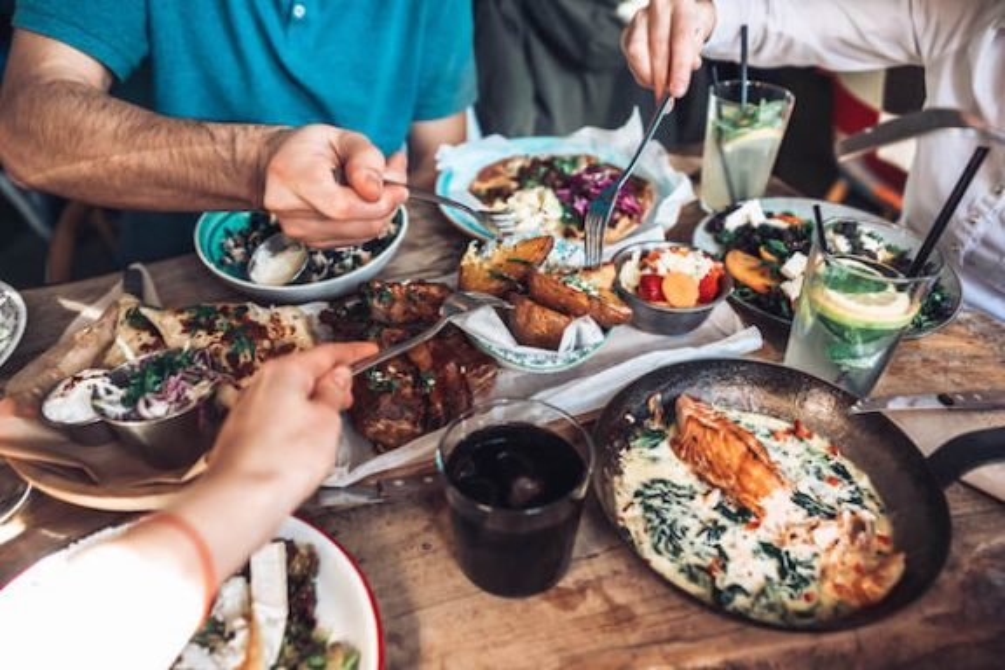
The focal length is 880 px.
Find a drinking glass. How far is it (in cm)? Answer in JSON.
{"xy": [515, 492], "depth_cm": 50.4}
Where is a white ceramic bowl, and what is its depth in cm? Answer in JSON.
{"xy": [290, 292], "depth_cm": 71.1}
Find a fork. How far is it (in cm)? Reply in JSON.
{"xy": [480, 215], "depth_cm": 78.7}
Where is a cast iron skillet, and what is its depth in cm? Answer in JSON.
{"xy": [834, 423], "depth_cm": 60.0}
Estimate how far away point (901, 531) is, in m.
0.54
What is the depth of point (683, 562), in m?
0.52
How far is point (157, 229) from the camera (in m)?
0.95
